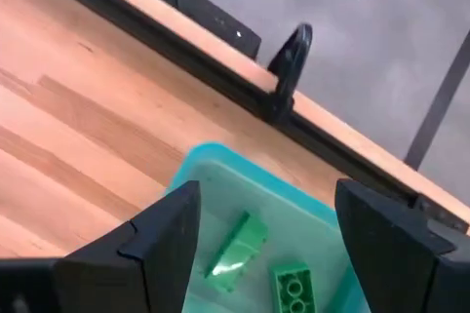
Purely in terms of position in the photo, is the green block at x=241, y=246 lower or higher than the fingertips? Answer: lower
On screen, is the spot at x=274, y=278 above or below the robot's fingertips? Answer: below
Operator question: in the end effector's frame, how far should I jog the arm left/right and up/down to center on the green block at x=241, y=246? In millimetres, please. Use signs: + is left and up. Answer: +12, -132
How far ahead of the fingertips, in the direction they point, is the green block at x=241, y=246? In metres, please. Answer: 0.132
